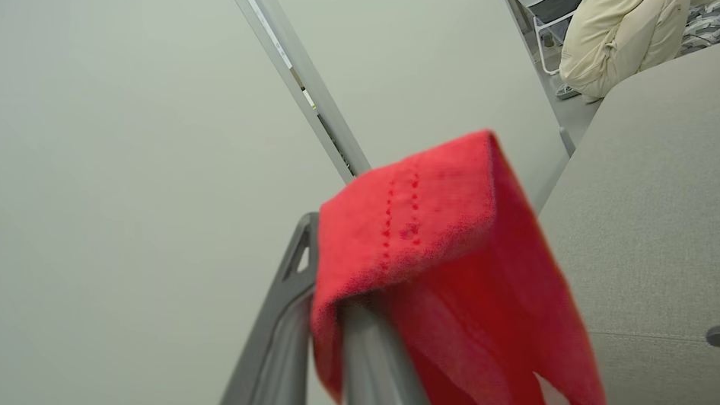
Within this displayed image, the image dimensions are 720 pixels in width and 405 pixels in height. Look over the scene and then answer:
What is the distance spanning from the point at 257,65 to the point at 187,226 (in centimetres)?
31.8

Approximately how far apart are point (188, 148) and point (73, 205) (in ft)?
0.593

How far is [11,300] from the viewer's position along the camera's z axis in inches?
15.13

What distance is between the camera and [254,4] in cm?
66.7

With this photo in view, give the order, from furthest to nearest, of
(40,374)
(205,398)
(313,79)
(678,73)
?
(678,73) → (313,79) → (205,398) → (40,374)

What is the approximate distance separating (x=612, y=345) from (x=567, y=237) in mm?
208

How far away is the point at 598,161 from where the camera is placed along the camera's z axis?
80.5 centimetres

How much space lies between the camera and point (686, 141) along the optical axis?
704 millimetres

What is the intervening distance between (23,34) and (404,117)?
72.9 cm

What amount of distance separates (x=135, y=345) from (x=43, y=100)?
351mm

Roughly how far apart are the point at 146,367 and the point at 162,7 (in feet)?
1.790

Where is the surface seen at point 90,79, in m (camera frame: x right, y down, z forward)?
(-0.372, -0.172, 0.467)

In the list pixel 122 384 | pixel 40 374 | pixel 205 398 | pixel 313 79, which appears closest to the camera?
pixel 40 374

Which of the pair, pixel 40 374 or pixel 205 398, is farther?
pixel 205 398

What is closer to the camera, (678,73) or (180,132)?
(180,132)

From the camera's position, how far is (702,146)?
664 mm

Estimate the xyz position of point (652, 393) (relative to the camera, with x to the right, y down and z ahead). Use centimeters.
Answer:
(33.6, 22.1, 45.2)

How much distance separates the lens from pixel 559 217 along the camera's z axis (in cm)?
71.9

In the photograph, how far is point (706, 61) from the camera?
93.3 centimetres

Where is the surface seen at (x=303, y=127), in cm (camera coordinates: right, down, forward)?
(-11.0, -14.7, 71.7)

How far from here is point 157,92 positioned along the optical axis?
529mm

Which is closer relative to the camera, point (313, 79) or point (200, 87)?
point (200, 87)

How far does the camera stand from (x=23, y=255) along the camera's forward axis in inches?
15.66
